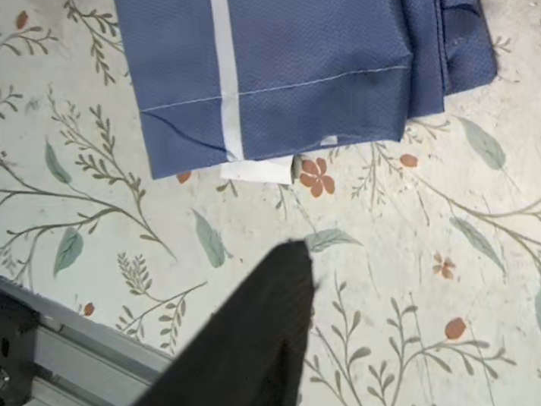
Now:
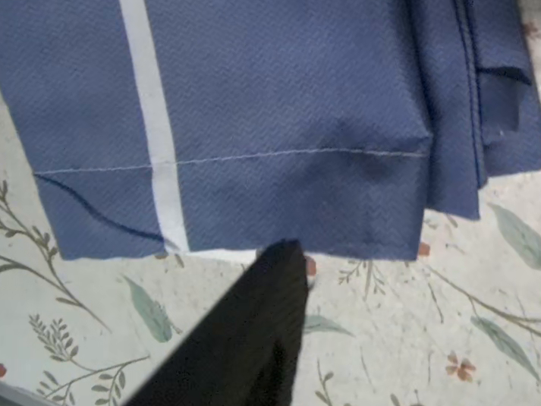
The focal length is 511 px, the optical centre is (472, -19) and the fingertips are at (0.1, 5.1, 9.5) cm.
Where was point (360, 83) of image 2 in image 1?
[363, 21]
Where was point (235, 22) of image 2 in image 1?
out of view
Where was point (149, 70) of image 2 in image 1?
[224, 28]
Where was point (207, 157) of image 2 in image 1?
[259, 89]
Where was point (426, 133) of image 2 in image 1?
[408, 52]
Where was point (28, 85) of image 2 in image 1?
[144, 44]
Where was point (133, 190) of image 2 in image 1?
[208, 115]
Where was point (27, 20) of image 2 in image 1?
out of view
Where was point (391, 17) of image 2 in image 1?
out of view
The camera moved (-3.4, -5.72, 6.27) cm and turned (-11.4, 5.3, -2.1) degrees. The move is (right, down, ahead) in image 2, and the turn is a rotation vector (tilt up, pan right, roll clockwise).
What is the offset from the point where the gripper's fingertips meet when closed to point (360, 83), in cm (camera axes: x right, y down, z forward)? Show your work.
Match in image 1: (363, 21)
Lens distortion: small
With the camera's turn undone = (363, 21) rotated by (11.4, -5.3, 2.1) degrees = (312, -86)
Shift in y = -86 - 83 = -169 px
Pixels from centre = -86 - (-19) = -67 px
Depth = (focal length * move down - pixels from centre * move ahead) / shift = (511 * (-5.72) - (-67) * 6.27) / (-169) = (-2922.92 - (-420.09)) / (-169) = -2502.83 / (-169) = 14.8 cm
Right of the camera ≈ -3.2 cm
Down from the camera ≈ 2.8 cm
Offset = (right, down, depth) - fingertips = (-3.2, 2.8, 14.8) - (0.1, 5.1, 9.5) = (-3.3, -2.3, 5.3) cm
Would the fingertips close on that exact spot? no
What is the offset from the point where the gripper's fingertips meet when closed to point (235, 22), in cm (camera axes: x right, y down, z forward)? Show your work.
Match in image 1: out of view, so can't triangulate
Estimated depth ≈ 15.5 cm
Right of the camera = (x - centre x) * depth / focal length = (235 - 472) * 15.5 / 511 = -7.2 cm
Down from the camera = (y - centre y) * depth / focal length = (22 - (-19)) * 15.5 / 511 = 1.2 cm
Offset = (right, down, depth) - fingertips = (-7.2, 1.2, 15.5) - (0.1, 5.1, 9.5) = (-7.3, -3.9, 6.0) cm
Would the fingertips close on that exact spot? no
